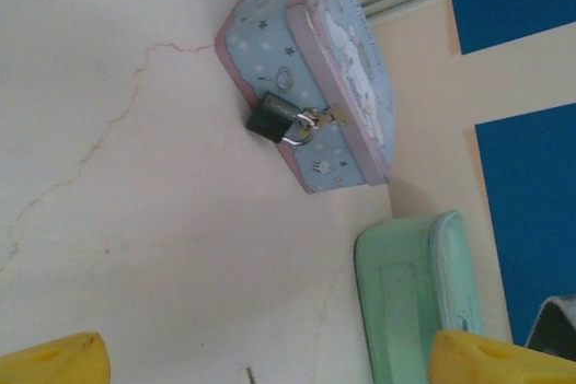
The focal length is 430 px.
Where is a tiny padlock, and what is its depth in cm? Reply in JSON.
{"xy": [272, 120], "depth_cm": 32.2}
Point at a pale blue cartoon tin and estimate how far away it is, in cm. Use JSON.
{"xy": [296, 41], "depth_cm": 28.6}
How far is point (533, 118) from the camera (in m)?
0.603
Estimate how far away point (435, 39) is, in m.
0.676
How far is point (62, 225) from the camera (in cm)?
18.7
